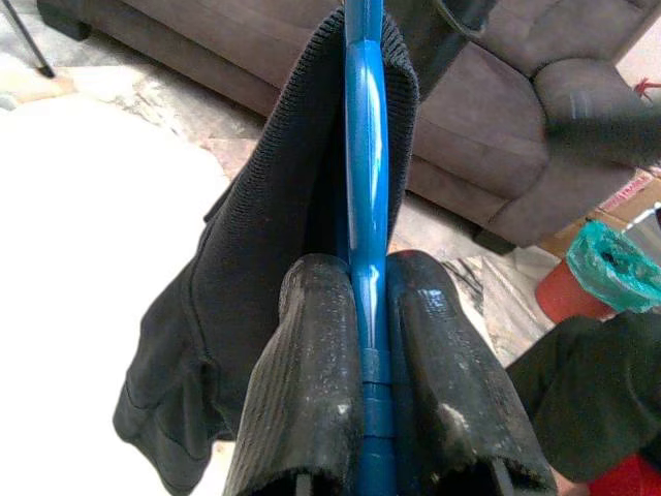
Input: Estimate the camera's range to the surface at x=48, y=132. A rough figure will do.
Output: 101cm
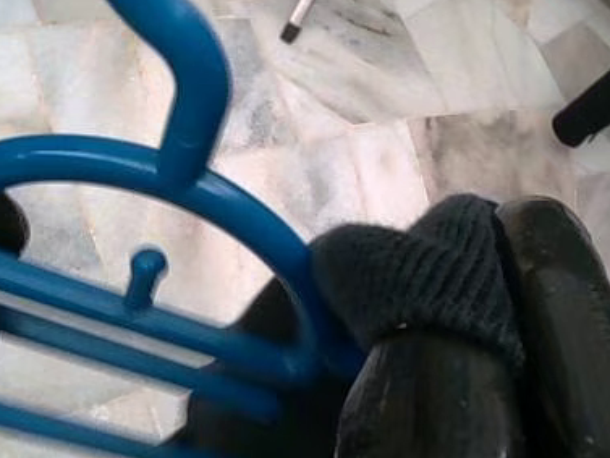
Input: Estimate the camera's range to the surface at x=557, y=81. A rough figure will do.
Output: 132cm
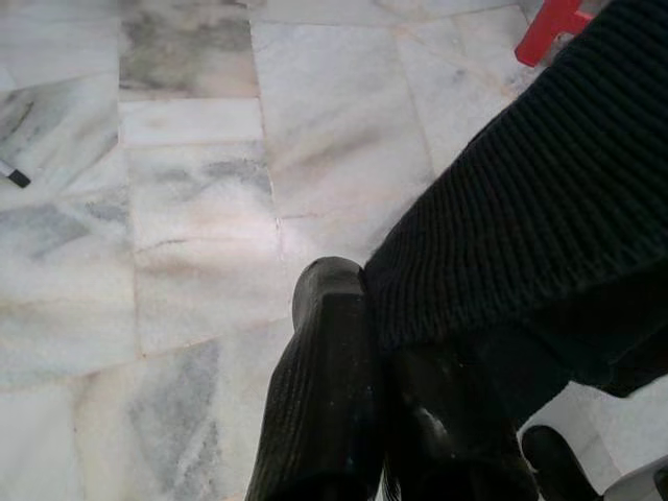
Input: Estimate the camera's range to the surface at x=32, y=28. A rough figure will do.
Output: 98cm
